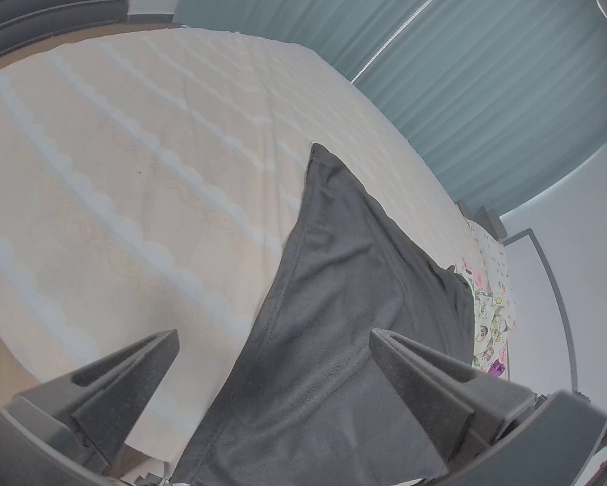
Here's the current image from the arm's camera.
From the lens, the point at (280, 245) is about 7.8 inches away.
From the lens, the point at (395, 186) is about 19.9 inches away.
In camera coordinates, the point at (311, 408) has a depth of 5.7 inches.
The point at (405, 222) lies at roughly 17.4 inches from the camera.
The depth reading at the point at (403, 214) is 17.9 inches.
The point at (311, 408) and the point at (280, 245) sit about 5.7 inches from each other.
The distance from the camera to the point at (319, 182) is 10.6 inches.
